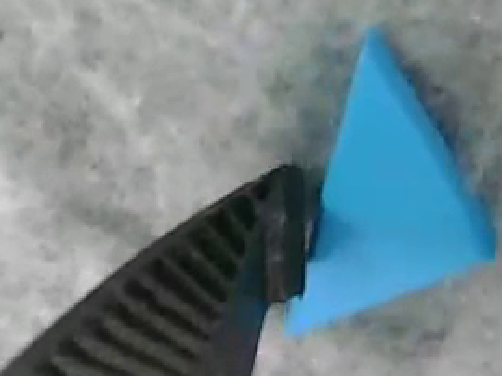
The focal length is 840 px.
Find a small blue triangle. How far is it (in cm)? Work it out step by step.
Position in the image: (393, 196)
Endpoints: (325, 179), (493, 225)
Span in pixels = sqrt((493 - 325)^2 + (225 - 179)^2) = 174 px
True span ≈ 2.5 cm
Depth = focal length * true span / span in pixels = 840 * 2.5 / 174 = 12.1 cm
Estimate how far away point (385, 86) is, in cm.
10.7
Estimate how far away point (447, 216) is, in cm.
11.3
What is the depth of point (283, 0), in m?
0.11
